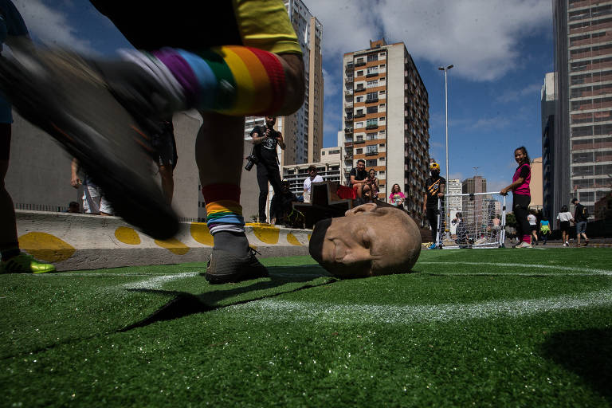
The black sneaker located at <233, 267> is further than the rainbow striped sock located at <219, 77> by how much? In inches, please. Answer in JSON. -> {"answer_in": 21.2}
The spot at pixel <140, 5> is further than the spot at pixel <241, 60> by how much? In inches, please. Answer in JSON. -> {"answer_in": 6.3}
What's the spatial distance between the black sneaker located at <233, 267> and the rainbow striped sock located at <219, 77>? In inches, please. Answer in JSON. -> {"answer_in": 26.9}
